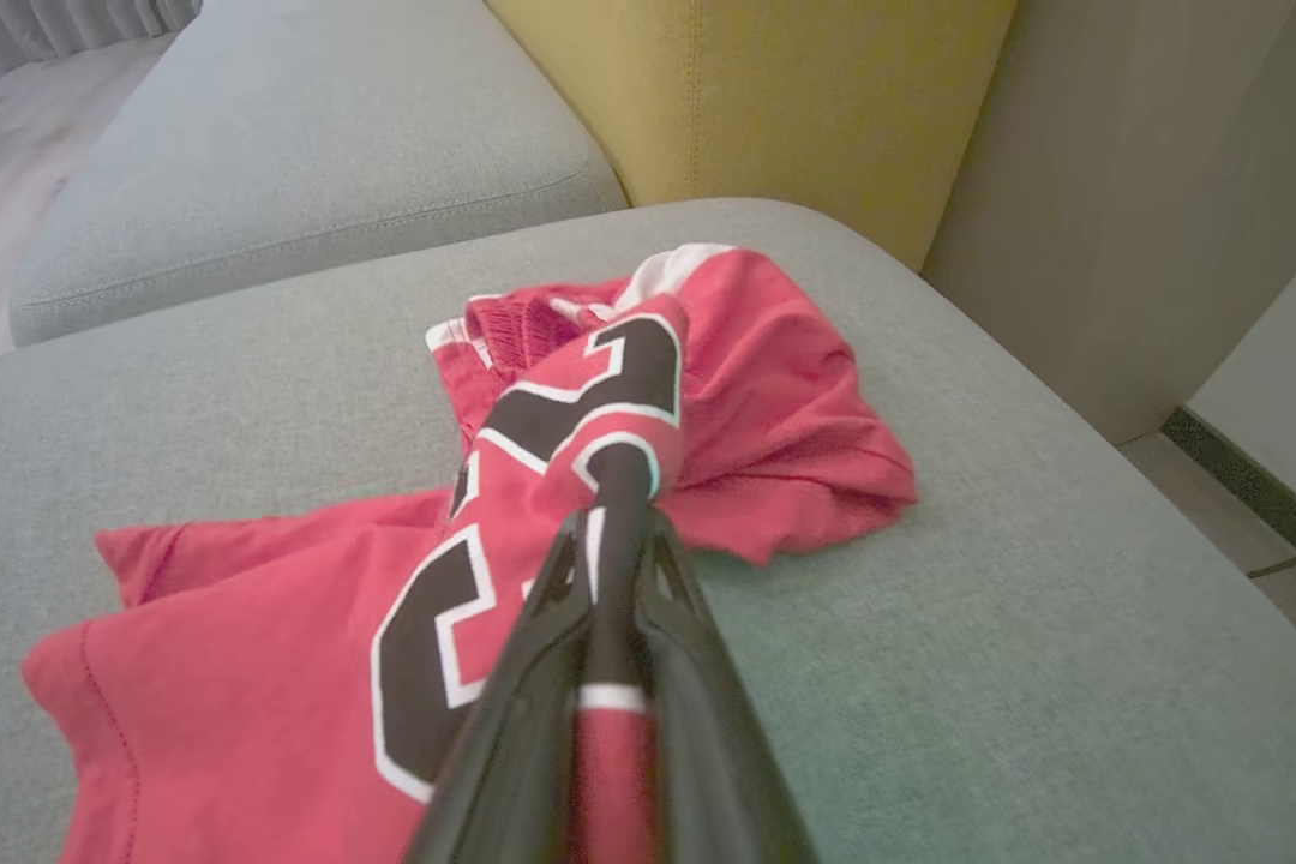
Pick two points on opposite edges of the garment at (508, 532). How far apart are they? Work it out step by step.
True size ≈ 28.3 cm
Endpoints: (77, 804), (832, 329)
Size in the image = √((832 - 77)² + (804 - 329)²) = 892 px
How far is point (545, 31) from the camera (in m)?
0.71
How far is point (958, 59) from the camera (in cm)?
46.6
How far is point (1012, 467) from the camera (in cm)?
23.9
